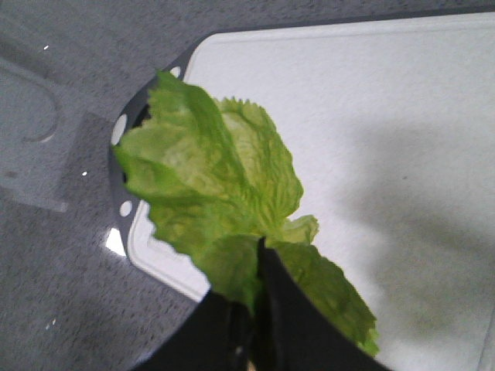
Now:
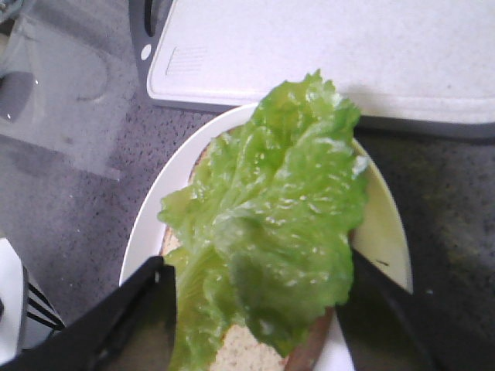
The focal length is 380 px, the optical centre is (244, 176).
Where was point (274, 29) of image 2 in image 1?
hidden
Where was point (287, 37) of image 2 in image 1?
hidden
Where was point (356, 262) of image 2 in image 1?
on the gripper
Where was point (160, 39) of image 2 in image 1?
[141, 200]
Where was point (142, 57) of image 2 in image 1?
[122, 212]
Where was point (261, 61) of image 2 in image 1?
hidden
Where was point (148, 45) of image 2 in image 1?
[129, 202]
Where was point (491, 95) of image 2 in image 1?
out of view
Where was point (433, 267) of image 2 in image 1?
out of view
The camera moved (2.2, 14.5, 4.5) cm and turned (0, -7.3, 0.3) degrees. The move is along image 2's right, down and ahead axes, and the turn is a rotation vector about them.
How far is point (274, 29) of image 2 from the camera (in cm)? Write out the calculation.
In image 1: hidden, so can't triangulate
Estimated depth ≈ 23.6 cm
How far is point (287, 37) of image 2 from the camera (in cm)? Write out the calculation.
In image 1: hidden, so can't triangulate
Estimated depth ≈ 22.5 cm
